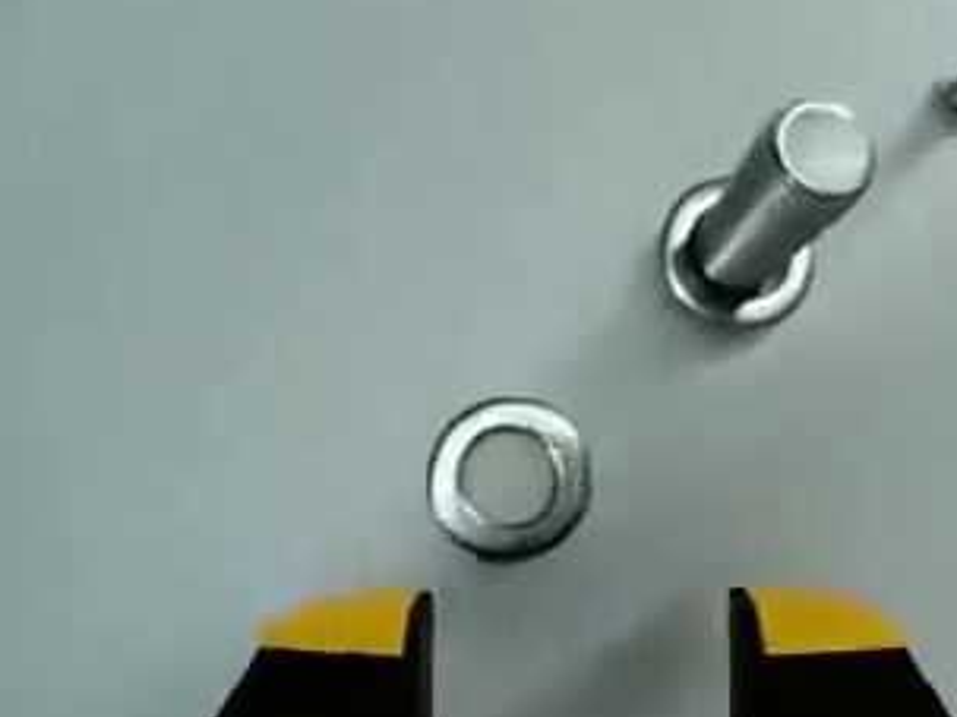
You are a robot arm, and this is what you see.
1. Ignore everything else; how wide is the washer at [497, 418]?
Around 3.7 cm, I'd say.
